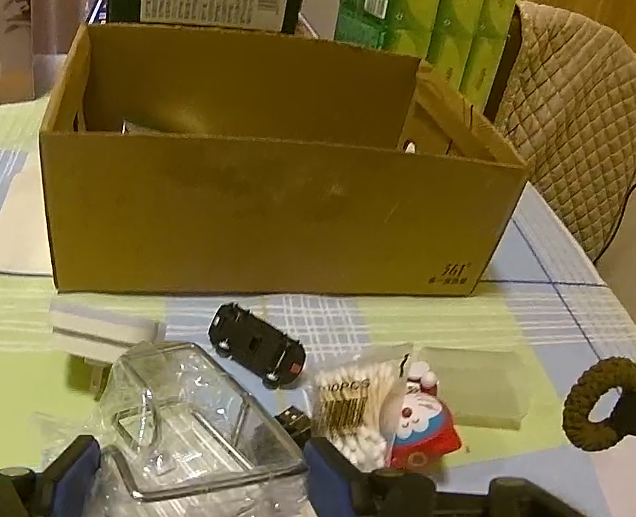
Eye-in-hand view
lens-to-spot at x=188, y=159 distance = 31.2 cm
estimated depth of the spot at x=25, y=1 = 48.3 cm
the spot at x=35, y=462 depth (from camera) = 25.6 cm
